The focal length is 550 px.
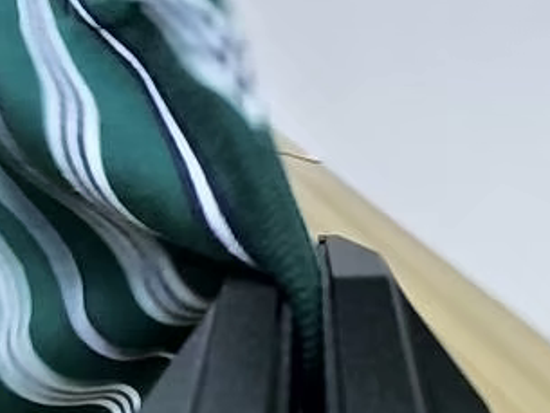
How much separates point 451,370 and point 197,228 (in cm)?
4.2

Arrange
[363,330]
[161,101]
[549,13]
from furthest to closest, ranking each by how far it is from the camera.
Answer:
[549,13]
[161,101]
[363,330]

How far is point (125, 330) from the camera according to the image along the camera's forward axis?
105 mm

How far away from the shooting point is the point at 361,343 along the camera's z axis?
68 mm

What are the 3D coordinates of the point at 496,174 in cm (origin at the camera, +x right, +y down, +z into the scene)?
(31.3, -4.6, 74.5)

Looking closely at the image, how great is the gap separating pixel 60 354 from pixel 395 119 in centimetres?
82.3

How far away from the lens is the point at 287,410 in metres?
0.066

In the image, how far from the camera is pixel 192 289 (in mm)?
98

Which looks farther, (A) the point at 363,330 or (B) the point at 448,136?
(B) the point at 448,136

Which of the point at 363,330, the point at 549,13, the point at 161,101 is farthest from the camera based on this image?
the point at 549,13

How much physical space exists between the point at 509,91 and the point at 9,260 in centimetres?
74.4

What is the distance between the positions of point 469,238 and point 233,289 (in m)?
0.761

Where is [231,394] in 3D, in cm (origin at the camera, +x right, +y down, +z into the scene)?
(-0.5, 2.2, 6.6)

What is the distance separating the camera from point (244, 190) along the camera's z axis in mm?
82

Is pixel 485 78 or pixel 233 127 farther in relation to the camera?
pixel 485 78

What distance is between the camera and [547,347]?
686 mm

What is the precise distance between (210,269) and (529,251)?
0.712 meters

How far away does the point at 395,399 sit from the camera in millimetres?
63

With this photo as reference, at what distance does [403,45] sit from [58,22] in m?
0.827

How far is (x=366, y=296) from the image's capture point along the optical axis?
0.237 ft

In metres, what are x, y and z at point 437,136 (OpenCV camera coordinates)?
(0.251, -0.109, 0.821)

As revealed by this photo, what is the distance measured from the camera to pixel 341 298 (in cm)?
7.2
